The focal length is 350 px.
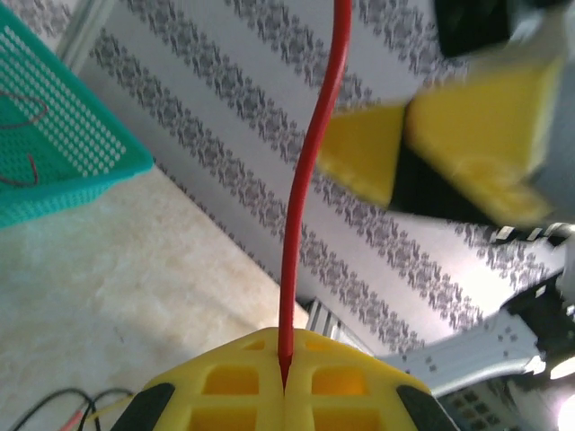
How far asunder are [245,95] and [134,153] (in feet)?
0.88

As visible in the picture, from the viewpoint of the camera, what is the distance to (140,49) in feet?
2.31

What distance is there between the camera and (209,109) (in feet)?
2.31

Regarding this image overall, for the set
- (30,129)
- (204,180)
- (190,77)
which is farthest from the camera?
(204,180)

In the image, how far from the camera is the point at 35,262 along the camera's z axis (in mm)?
394

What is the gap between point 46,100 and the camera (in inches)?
19.97

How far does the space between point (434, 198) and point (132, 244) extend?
44.4 centimetres

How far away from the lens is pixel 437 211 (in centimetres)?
18.6

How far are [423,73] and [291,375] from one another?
0.63 m

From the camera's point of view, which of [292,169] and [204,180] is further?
[204,180]

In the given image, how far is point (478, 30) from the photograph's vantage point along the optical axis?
0.17m

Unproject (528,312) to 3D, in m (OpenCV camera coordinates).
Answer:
(0.296, 0.113, 0.418)

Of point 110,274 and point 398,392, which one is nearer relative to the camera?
point 398,392

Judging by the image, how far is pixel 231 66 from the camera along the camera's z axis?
667 mm

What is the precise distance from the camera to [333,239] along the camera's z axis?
718mm

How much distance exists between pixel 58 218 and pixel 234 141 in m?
0.36

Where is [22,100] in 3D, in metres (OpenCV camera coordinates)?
(-0.381, -0.174, 0.513)

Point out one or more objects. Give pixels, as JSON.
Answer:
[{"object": "thin red cable", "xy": [305, 180]}]
